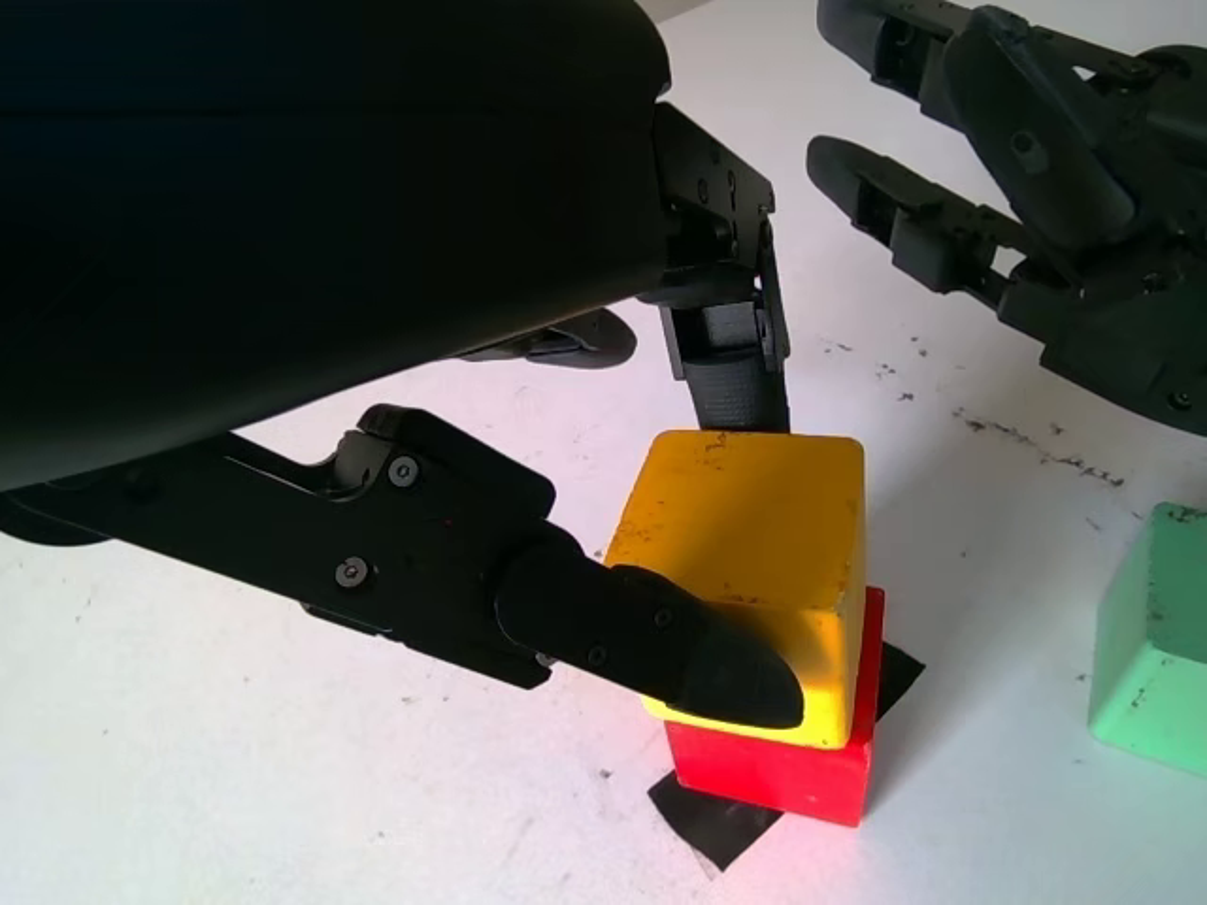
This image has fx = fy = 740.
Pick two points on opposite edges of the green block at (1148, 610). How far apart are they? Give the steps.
Physical span ≈ 6.1 cm
Opposite edges: (1148, 523), (1148, 756)
Apparent span = 756 - 523 = 233 px
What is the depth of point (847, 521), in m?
0.138
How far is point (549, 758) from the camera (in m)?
0.227
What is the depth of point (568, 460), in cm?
31.6
